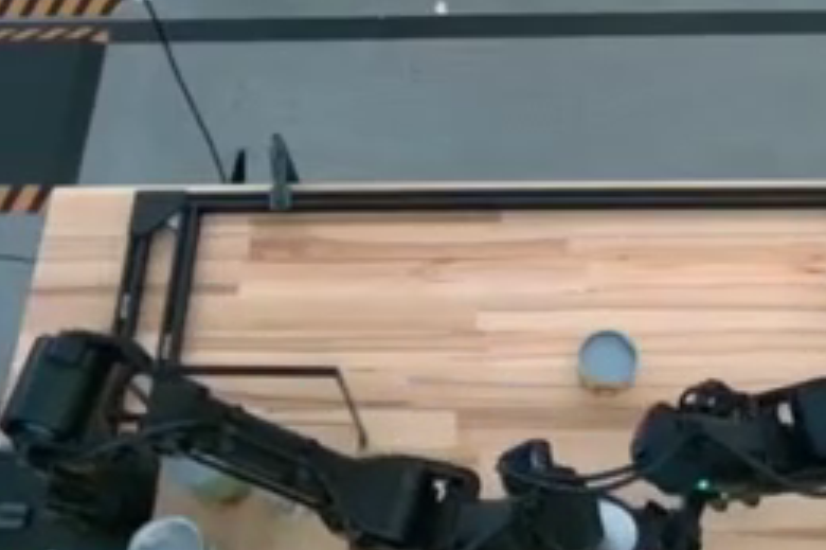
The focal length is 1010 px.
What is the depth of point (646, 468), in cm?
85.0
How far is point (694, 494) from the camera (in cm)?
89.3
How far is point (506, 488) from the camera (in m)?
0.93
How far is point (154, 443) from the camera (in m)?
0.68
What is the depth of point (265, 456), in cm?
71.1
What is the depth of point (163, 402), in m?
0.68
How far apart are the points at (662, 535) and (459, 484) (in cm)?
19.0
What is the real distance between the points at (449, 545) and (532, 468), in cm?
15.1
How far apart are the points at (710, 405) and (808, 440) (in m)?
0.17
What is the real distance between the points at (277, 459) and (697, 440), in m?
0.31
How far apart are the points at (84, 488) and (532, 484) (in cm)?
39.0
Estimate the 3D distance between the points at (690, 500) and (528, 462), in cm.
14.8
